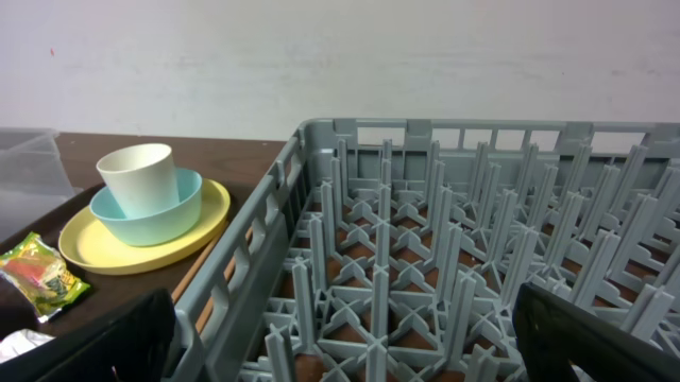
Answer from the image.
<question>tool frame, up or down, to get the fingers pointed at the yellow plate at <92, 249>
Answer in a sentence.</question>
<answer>For pointing at the yellow plate at <92, 249>, the required vertical shift in the gripper frame is down.</answer>
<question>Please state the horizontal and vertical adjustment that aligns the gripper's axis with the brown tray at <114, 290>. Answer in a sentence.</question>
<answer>Aligning the claw with the brown tray at <114, 290> in the gripper's frame takes 218 mm to the left and 156 mm down.</answer>
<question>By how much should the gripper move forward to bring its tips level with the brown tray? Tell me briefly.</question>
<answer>Around 188 mm to go.</answer>
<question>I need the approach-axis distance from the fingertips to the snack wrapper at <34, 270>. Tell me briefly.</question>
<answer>Approx. 212 mm.</answer>
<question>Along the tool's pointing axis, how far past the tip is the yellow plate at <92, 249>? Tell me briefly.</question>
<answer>241 mm along the approach axis.</answer>
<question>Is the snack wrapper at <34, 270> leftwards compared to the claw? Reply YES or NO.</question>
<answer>YES</answer>
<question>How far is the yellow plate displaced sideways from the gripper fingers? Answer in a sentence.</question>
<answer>That's 270 mm to the left.</answer>
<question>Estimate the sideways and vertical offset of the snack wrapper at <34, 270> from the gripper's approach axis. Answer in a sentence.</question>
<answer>Go 314 mm to the left and 151 mm down.</answer>
